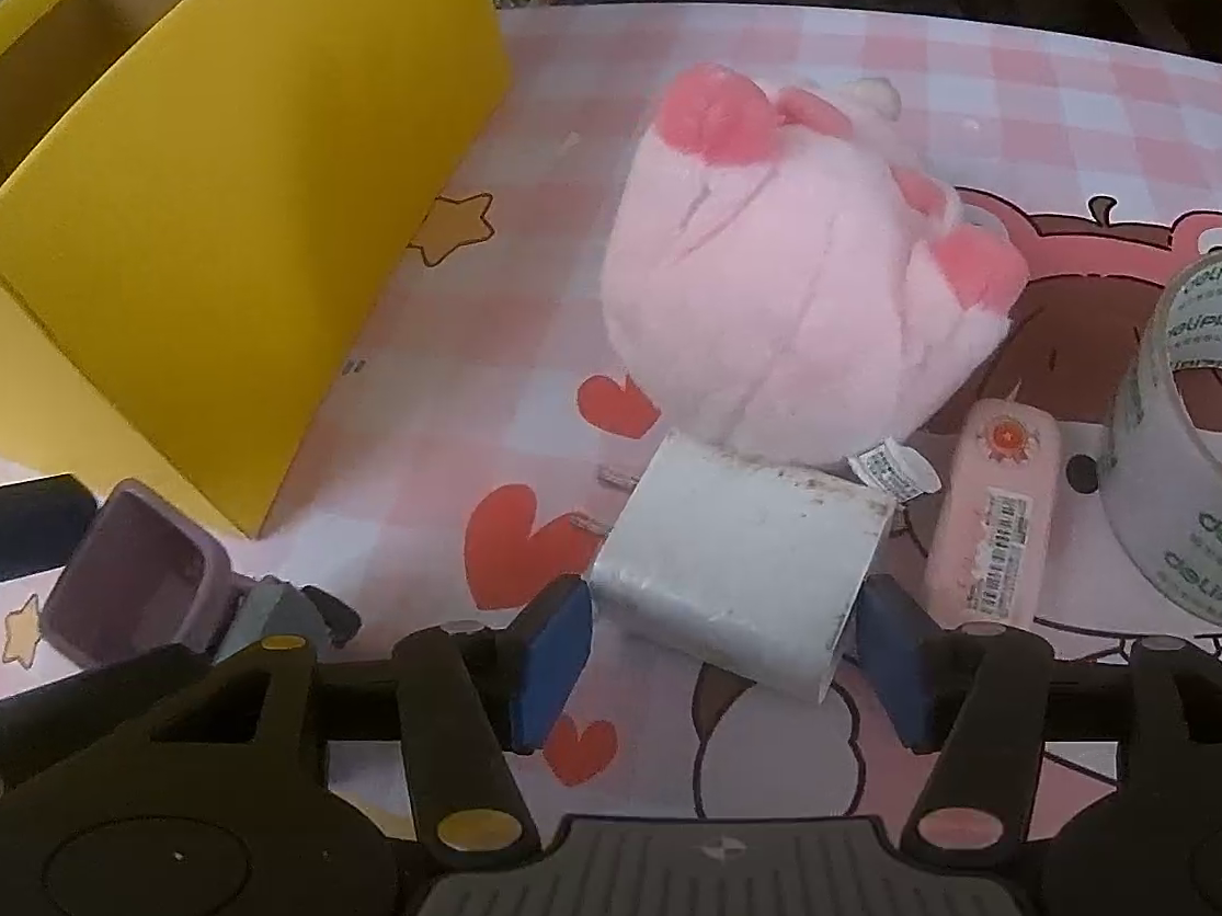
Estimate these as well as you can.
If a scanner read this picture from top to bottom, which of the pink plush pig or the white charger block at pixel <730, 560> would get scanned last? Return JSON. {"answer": "the white charger block"}
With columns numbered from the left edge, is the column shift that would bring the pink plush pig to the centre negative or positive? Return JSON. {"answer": "negative"}
